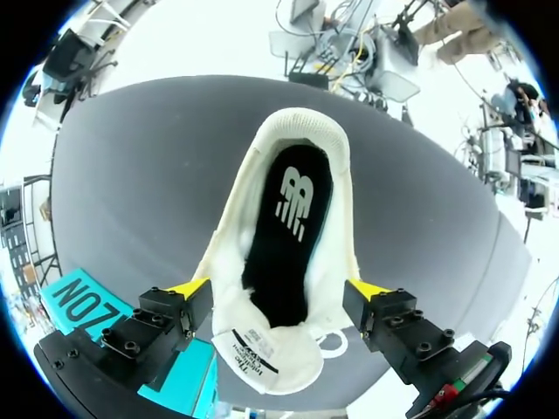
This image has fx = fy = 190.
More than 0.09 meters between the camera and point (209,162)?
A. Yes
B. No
A
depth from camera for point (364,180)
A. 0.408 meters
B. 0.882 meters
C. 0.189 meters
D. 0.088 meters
C
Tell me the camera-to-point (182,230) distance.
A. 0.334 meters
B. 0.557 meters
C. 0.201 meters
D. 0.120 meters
C
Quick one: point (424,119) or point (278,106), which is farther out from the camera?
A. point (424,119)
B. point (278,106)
A
